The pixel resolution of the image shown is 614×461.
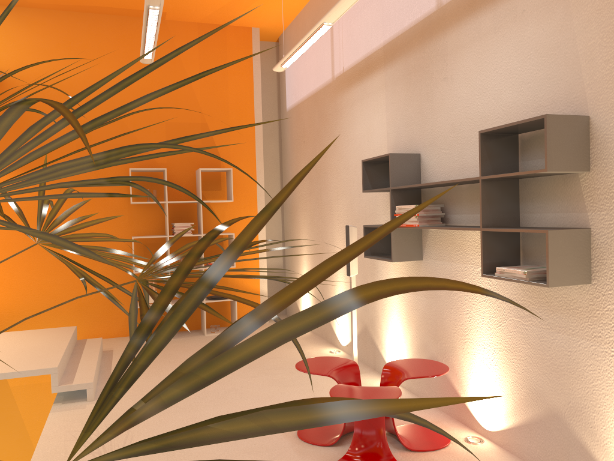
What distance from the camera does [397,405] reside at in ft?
2.00

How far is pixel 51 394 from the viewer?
244 inches

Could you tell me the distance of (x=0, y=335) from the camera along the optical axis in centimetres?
532

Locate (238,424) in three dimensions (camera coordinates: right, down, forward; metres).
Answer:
(-0.08, 0.23, 0.64)

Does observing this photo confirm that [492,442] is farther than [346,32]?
No

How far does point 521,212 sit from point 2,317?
18.6 ft

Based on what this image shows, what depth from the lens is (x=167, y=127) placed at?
656 cm

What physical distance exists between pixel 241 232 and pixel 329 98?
16.4 ft

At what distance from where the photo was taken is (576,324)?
2.61 metres

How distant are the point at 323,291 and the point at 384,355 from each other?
4.96ft

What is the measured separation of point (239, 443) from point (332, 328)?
100 inches

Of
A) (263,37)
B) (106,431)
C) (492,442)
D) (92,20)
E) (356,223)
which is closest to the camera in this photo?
(106,431)

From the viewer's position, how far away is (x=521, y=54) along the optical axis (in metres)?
2.89

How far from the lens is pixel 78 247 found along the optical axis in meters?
1.27

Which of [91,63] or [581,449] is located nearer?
[581,449]

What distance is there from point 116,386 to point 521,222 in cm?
265

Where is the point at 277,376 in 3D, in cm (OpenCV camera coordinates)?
(-26, 129, 469)

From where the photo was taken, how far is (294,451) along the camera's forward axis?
10.5 feet

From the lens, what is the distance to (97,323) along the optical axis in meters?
6.34

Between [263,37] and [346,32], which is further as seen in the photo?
[263,37]

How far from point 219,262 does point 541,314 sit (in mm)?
2496

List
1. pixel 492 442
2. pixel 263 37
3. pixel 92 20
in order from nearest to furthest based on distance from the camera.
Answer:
pixel 492 442 → pixel 92 20 → pixel 263 37

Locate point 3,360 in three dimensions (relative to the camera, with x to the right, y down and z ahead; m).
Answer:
(-2.48, 1.06, 4.34)
